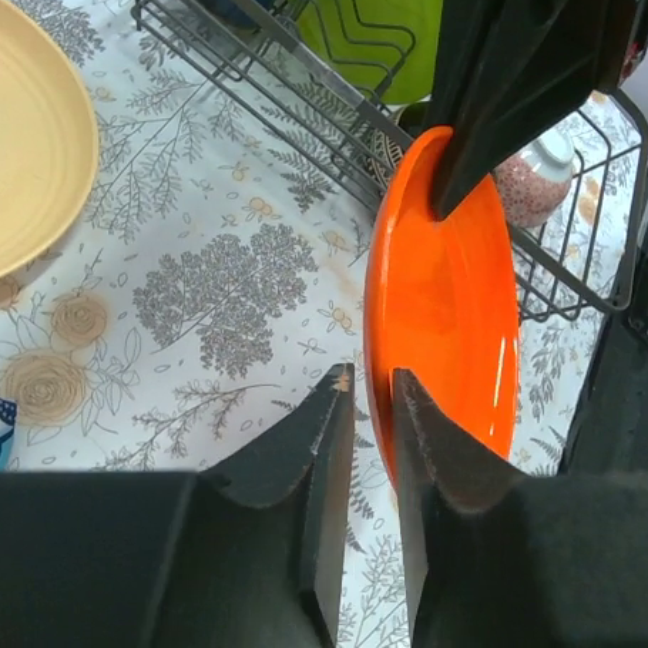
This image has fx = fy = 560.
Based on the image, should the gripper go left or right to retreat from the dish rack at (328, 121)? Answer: Right
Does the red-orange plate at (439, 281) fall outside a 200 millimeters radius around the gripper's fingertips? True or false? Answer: False
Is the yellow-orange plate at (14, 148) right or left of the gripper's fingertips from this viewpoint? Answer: Left
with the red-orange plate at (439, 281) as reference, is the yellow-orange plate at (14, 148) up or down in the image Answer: Up
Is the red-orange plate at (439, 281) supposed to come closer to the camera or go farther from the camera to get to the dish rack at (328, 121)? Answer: Farther
